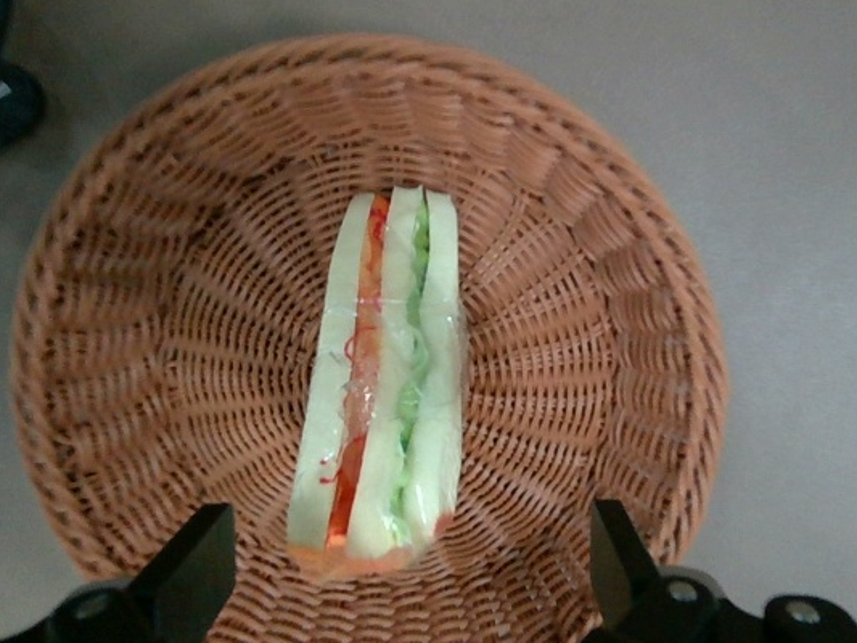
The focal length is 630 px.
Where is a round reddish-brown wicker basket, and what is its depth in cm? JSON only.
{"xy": [176, 275], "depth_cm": 28.0}
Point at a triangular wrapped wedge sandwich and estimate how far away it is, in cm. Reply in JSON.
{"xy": [381, 384], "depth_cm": 23.4}
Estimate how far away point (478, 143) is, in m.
0.271
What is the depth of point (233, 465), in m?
0.289
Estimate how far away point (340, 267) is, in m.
0.248
